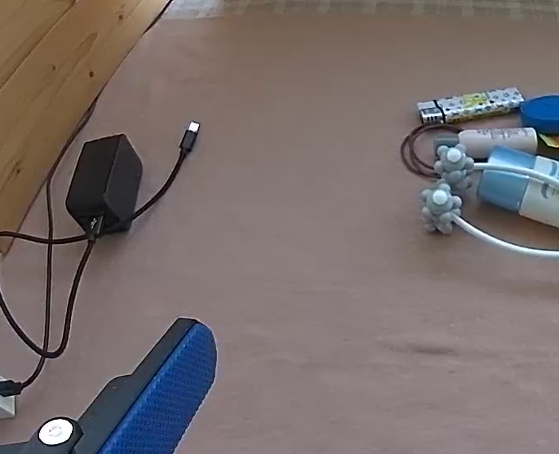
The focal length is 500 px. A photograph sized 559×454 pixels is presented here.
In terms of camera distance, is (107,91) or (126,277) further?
(107,91)

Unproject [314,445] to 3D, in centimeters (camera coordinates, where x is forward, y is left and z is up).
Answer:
(25.4, -1.3, -11.7)

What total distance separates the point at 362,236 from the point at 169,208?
0.488 ft

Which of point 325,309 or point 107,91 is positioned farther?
point 107,91

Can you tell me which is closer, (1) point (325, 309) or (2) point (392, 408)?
(2) point (392, 408)

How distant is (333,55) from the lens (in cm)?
43.2

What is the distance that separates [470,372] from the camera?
25.2cm

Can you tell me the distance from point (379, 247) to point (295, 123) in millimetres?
133

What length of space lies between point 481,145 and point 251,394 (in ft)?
0.713

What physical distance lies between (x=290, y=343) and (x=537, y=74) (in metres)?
0.292

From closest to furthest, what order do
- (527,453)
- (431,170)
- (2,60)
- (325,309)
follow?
(527,453) → (325,309) → (431,170) → (2,60)

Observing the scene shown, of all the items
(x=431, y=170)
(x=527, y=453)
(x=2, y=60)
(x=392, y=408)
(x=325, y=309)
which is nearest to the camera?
(x=527, y=453)

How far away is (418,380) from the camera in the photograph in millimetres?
258

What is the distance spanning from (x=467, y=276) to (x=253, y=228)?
0.477 ft

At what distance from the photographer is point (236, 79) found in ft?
1.455

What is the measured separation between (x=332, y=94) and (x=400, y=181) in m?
0.110

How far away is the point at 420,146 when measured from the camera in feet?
1.142

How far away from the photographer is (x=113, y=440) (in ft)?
0.257

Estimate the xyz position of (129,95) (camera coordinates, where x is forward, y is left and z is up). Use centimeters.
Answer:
(47.1, 15.4, 12.2)

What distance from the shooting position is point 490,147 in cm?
31.1

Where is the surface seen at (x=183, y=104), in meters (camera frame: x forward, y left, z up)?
(0.442, 0.091, 0.107)

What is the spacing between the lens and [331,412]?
262 millimetres

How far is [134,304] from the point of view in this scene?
0.334 m
